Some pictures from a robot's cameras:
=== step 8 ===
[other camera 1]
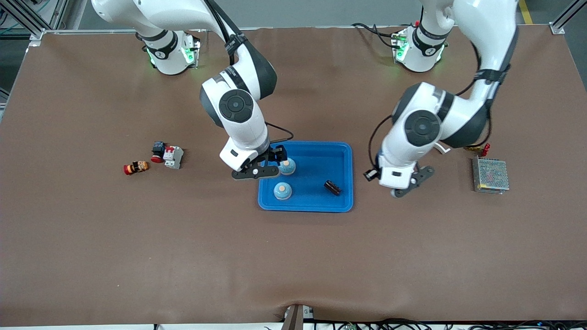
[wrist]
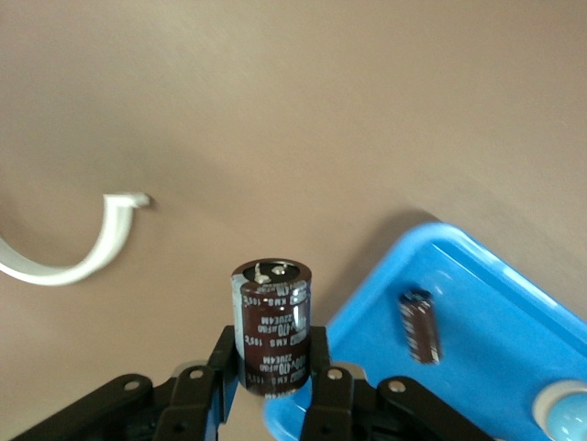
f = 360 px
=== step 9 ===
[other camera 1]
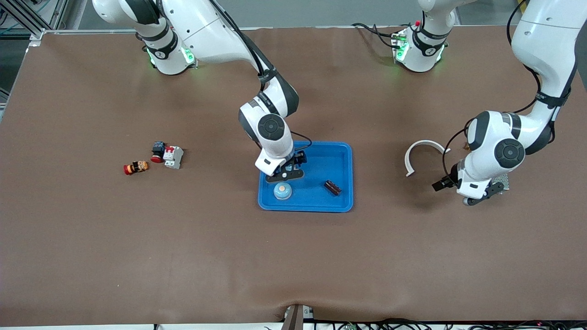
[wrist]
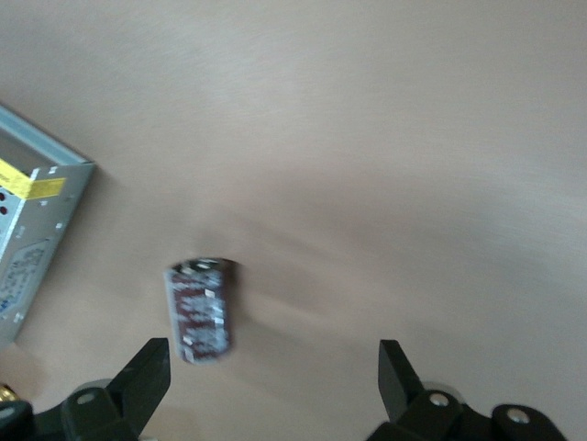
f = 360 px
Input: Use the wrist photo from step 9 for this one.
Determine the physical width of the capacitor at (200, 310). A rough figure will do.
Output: In reality, the capacitor at (200, 310) is 29 mm wide.
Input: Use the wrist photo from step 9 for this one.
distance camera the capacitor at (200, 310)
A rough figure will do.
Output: The distance from the camera to the capacitor at (200, 310) is 169 mm.
